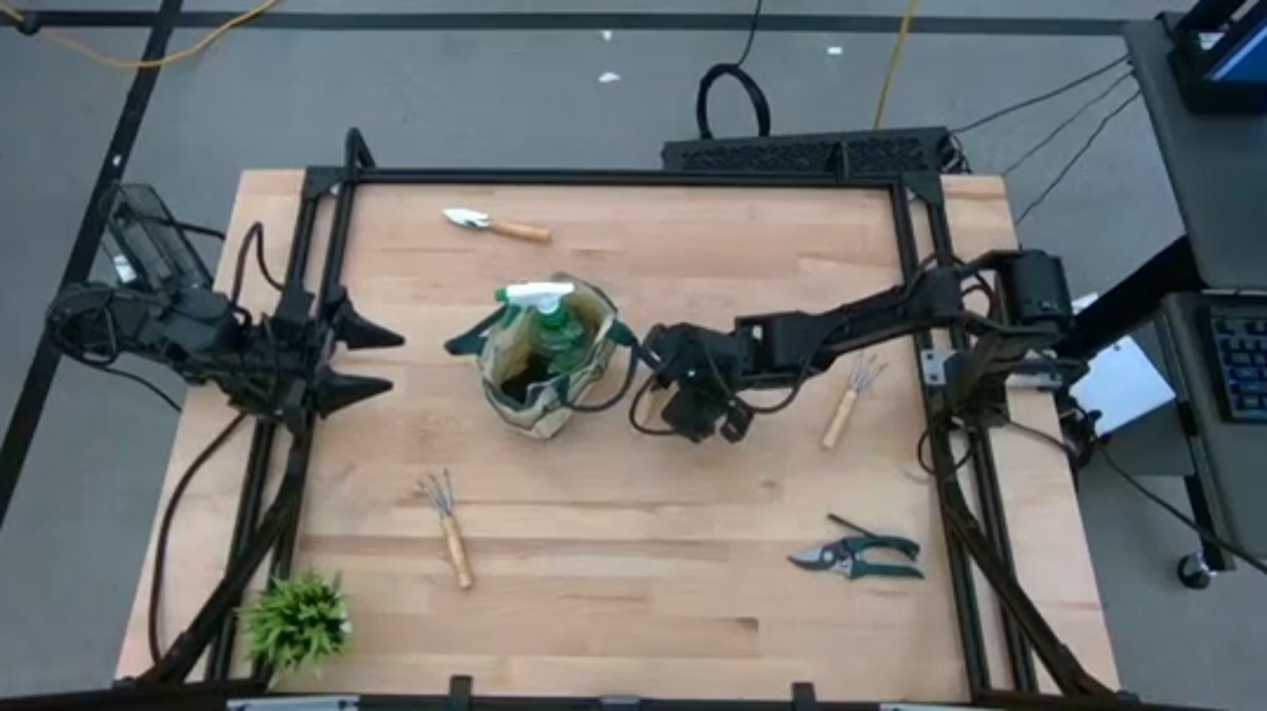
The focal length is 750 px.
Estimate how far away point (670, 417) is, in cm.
90.2
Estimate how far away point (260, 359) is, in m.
0.788
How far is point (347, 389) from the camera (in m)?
0.781
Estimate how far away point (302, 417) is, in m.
0.742
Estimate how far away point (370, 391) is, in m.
0.794
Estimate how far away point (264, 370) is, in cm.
79.4
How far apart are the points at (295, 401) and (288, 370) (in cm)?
6.7
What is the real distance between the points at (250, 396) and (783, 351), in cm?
62.8
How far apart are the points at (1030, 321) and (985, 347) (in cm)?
14.1
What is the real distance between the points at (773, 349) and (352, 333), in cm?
47.2
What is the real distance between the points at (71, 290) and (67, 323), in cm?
3.9
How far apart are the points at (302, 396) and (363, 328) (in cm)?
12.0
